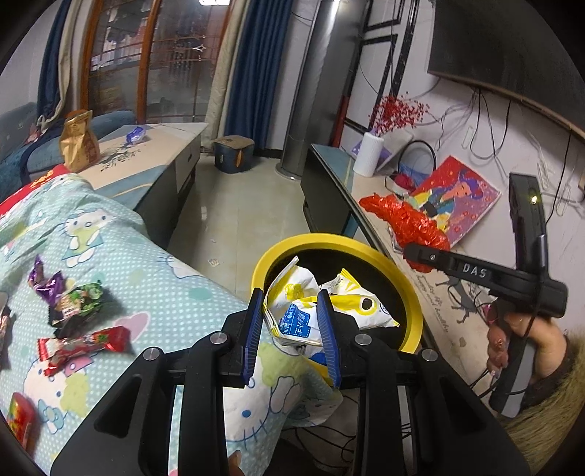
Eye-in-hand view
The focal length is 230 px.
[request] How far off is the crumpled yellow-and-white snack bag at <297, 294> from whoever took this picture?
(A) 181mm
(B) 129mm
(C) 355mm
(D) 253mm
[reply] (B)
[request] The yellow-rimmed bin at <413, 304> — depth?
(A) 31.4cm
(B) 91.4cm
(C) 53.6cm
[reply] (A)
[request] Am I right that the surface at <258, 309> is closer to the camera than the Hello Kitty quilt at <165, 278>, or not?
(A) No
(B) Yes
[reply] (B)
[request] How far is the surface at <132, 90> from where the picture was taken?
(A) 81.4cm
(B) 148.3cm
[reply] (B)
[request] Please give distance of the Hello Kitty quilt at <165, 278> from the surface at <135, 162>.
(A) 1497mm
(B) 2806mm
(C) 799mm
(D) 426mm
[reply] (C)
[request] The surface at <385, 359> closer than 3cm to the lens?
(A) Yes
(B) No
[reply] (B)
